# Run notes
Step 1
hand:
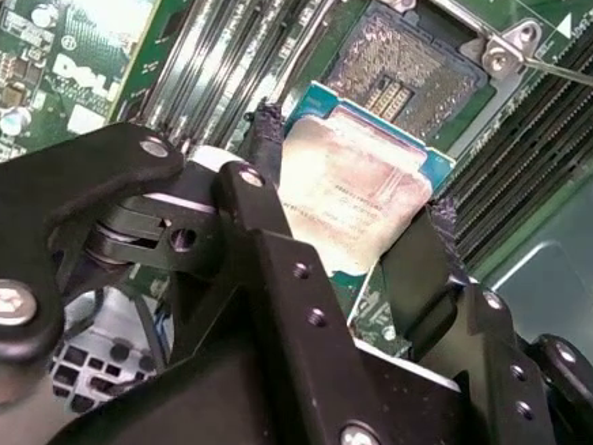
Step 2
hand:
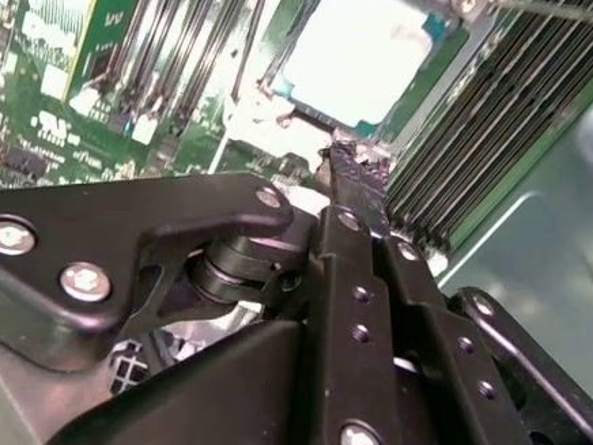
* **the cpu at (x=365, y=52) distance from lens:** 19.3 centimeters
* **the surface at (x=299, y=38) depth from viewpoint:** 19.1 centimeters
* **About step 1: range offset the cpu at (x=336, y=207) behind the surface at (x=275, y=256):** 6.3 centimeters
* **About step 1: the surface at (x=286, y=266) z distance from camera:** 8.4 centimeters
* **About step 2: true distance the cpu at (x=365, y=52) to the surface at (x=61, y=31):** 11.3 centimeters
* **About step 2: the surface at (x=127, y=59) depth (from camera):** 20.1 centimeters
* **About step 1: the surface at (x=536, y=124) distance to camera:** 20.4 centimeters
